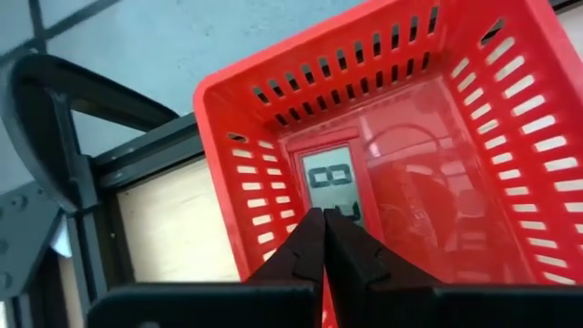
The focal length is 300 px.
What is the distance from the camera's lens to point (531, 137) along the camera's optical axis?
101 mm

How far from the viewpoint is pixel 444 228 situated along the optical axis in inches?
5.21

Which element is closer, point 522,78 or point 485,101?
point 522,78

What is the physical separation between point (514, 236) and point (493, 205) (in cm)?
1.5

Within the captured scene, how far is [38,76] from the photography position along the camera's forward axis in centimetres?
16.3

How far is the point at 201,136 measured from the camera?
104 millimetres

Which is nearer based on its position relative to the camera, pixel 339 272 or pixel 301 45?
pixel 339 272

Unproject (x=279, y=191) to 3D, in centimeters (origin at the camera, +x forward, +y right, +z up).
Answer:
(13.3, -0.7, -1.1)

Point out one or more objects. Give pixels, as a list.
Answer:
- small red-framed display (330, 182)

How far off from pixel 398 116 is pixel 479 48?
0.042 m

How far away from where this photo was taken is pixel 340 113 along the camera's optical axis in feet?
0.485

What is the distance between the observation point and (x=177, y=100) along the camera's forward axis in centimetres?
113.7

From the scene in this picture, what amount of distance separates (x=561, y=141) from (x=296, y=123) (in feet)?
0.327

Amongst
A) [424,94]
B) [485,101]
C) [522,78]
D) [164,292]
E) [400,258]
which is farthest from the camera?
[424,94]

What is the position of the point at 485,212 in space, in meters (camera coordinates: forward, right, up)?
(0.129, 0.084, -0.020)

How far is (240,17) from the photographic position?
1.100m

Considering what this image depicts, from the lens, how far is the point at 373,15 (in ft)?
0.324

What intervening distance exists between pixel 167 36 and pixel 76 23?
49.6 cm
